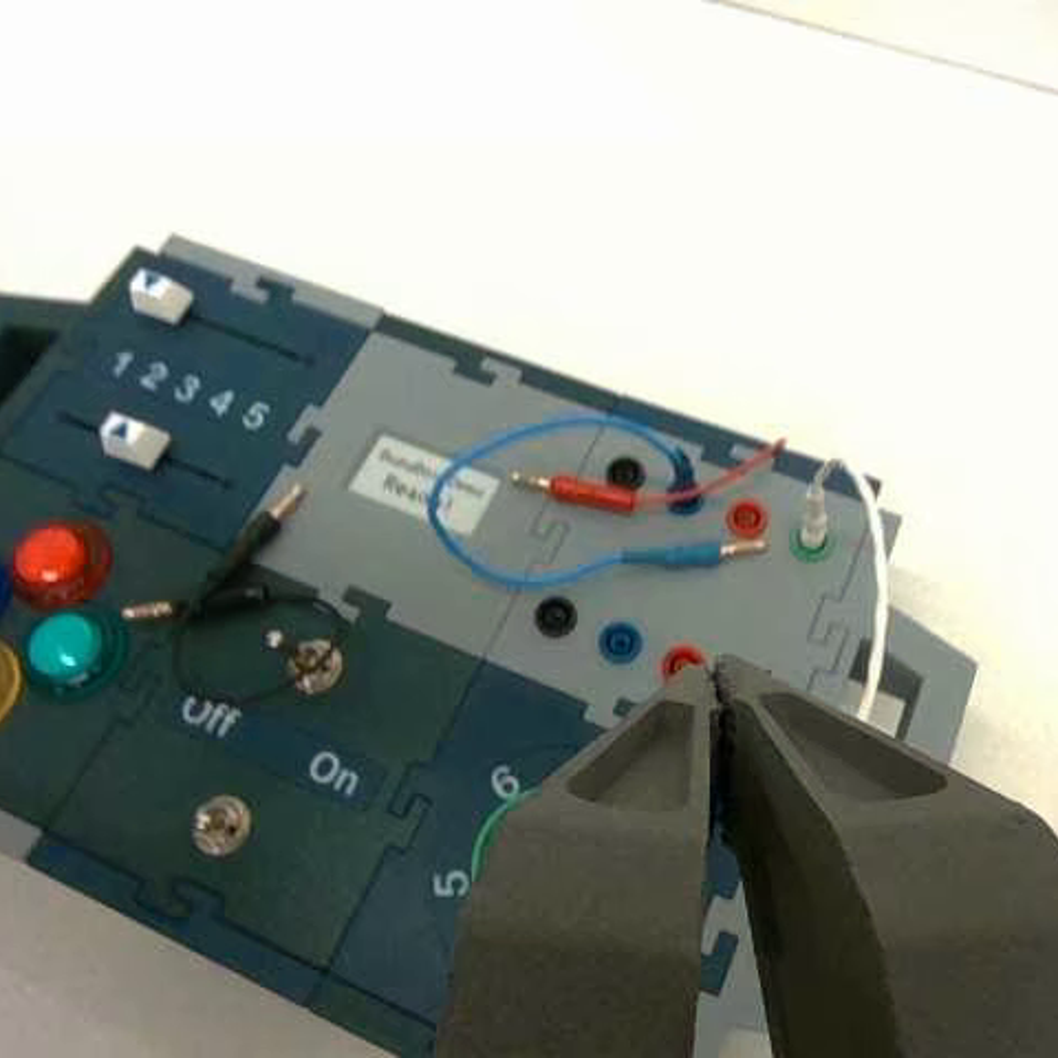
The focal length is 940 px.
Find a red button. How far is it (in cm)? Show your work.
Pixel: (65, 556)
Edges: (62, 523), (62, 605)
Apparent size = 605 - 523 = 82 px
True size ≈ 2.8 cm
Distance = focal length · true size / apparent size = 940 · 2.8 / 82 = 32.1 cm
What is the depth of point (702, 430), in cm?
33.6
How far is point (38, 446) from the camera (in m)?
0.34
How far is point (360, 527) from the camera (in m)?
0.32
